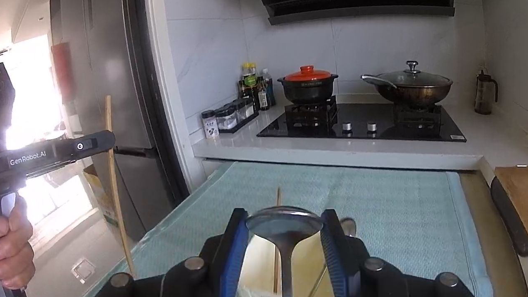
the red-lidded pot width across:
20.4 centimeters.
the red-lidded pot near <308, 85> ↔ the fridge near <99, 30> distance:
101.4 centimeters.
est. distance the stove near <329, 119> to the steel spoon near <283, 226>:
90.4 centimeters.
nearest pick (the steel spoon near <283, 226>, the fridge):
The steel spoon.
